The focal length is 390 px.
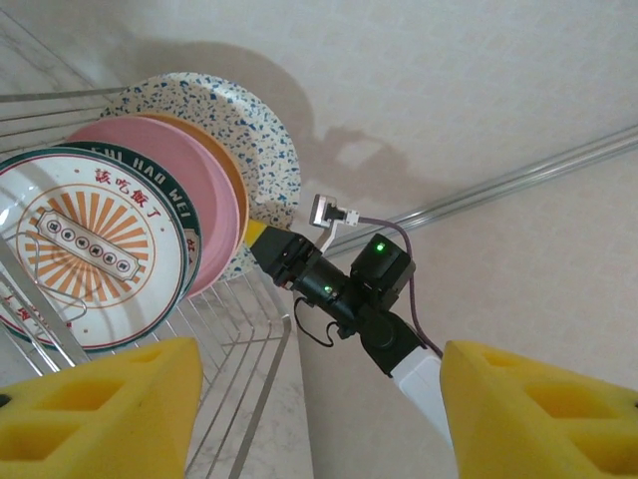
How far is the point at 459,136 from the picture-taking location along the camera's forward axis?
73.6cm

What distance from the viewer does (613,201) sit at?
77.2 cm

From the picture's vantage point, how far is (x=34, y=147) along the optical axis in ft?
1.432

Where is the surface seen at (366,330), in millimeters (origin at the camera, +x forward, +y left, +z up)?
(458, -57, -109)

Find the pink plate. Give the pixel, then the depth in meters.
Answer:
(163, 164), 0.364 meters

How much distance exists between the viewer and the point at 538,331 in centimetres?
72.9

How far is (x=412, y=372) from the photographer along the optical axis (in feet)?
1.408

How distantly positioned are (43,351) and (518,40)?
2.297 ft

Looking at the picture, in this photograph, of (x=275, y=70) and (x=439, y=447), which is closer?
(x=275, y=70)

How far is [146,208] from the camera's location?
12.75 inches

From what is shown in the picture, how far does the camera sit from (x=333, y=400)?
840 mm

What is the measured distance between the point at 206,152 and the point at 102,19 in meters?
0.272

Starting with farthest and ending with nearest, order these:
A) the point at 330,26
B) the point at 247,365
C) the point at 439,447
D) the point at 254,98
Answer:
the point at 439,447 → the point at 247,365 → the point at 330,26 → the point at 254,98

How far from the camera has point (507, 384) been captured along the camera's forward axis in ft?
0.226

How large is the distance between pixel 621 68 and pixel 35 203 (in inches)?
33.57

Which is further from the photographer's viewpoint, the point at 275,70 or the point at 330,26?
the point at 275,70

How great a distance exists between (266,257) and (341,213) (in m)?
0.108

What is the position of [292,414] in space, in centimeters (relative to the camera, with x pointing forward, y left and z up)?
(74.7, 4.8, -34.0)
